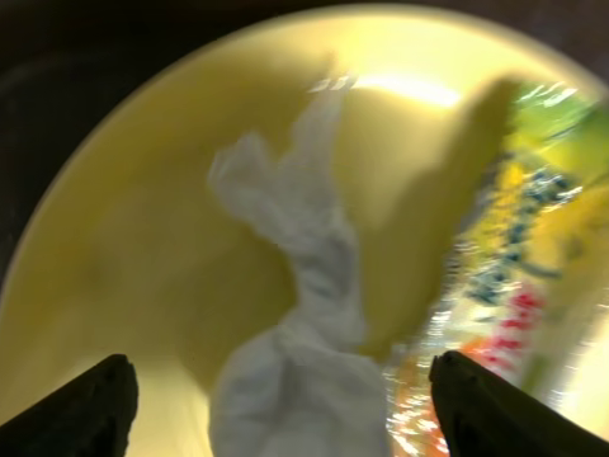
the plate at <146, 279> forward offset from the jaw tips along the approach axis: 1 in.
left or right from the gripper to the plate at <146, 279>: Left.
